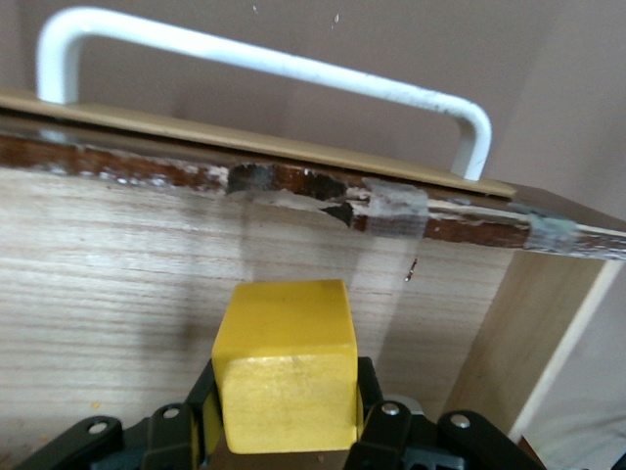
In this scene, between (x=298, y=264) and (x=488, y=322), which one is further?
(x=488, y=322)

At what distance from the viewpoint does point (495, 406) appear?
0.716 ft

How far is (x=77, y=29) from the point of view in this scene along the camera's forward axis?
0.372 ft

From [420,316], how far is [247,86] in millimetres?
191

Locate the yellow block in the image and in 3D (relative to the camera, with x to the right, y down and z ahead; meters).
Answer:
(287, 363), at (-0.009, 0.041, 0.123)

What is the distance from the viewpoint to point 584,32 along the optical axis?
0.287 metres

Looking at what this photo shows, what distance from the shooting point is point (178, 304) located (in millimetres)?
194

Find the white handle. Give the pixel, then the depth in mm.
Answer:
[264, 63], 125 mm

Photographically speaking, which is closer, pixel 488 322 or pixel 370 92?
pixel 370 92

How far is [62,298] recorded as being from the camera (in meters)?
0.181

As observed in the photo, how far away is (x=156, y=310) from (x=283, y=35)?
0.628ft

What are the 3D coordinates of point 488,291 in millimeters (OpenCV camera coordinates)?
(104, 33, 227)

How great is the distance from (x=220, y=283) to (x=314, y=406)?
0.087m

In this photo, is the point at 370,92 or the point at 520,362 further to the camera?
the point at 520,362

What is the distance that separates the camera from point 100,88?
246mm

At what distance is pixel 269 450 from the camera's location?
13.5cm

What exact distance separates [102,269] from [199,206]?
57mm

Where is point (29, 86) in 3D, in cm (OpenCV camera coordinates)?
(-18.2, -9.5, 23.8)

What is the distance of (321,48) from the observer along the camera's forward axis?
0.259 meters
